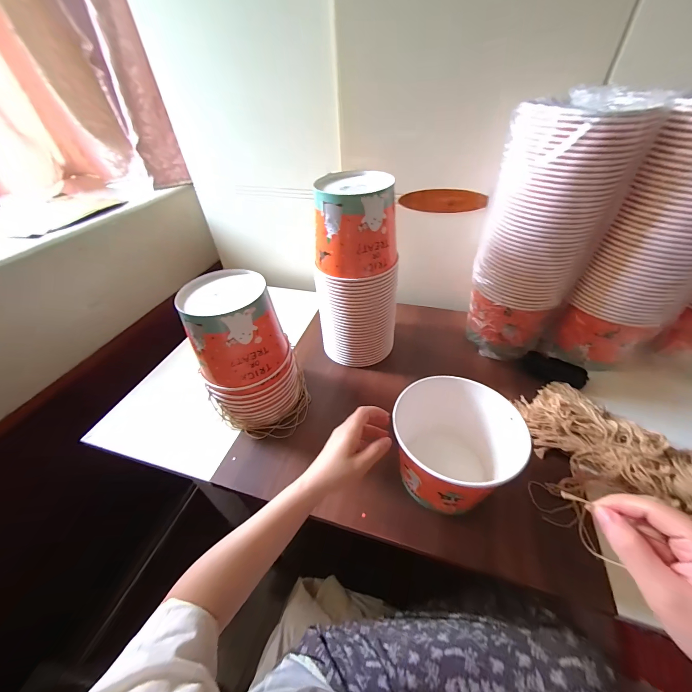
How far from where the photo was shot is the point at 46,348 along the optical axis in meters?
0.749

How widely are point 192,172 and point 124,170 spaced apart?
1.138 ft

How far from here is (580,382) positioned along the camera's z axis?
1.839ft

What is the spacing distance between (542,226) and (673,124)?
16.8cm

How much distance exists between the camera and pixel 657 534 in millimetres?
204

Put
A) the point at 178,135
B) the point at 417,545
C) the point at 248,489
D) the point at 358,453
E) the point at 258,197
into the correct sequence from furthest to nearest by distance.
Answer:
1. the point at 258,197
2. the point at 178,135
3. the point at 248,489
4. the point at 417,545
5. the point at 358,453

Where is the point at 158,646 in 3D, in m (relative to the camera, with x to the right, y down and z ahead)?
(-0.155, 0.250, 0.248)

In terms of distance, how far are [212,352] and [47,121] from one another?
5.201 ft

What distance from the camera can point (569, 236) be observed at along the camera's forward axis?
462mm

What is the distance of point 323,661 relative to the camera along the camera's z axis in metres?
0.410

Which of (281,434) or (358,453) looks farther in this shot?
(281,434)

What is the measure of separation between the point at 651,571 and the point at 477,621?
0.329m

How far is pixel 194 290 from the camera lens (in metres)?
0.458

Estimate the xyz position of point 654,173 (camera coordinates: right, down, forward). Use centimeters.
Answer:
(42.4, -23.8, 41.0)

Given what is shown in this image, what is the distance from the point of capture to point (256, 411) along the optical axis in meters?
0.528

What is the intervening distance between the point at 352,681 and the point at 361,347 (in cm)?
49.9

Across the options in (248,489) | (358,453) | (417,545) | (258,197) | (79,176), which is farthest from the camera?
(79,176)

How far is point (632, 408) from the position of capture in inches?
26.93

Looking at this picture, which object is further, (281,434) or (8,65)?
(8,65)

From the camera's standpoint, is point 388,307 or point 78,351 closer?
point 388,307

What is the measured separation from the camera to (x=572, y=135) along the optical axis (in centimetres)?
38.6

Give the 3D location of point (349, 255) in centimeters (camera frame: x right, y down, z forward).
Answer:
(0.6, -15.2, 50.0)

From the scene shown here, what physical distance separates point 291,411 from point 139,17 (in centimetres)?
99.1
